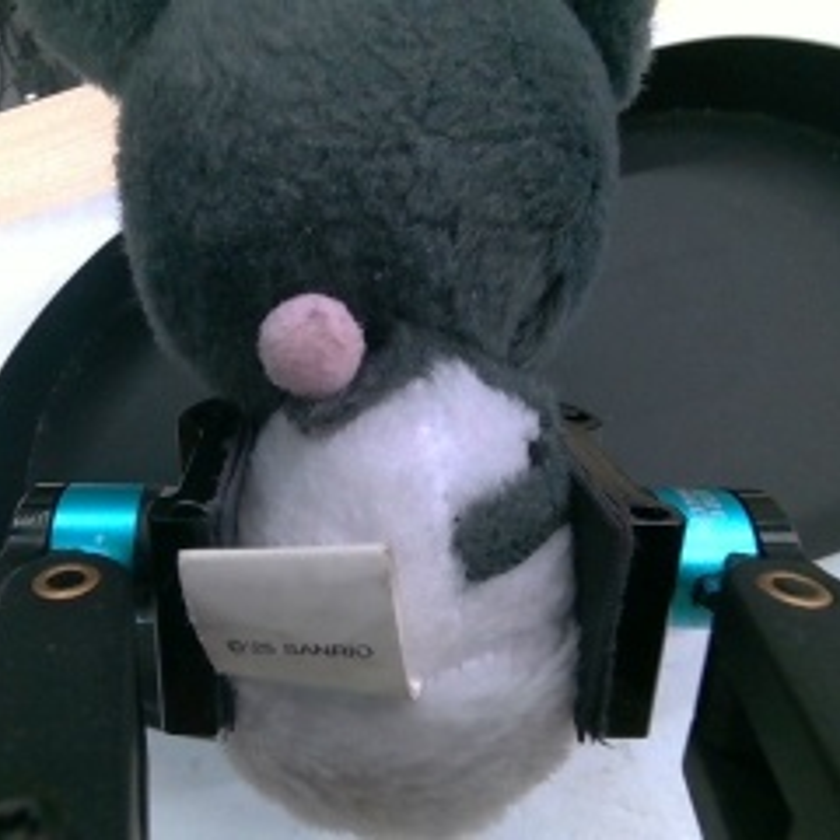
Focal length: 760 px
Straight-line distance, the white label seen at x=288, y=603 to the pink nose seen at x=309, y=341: 1 inch.
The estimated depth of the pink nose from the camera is 3 inches.
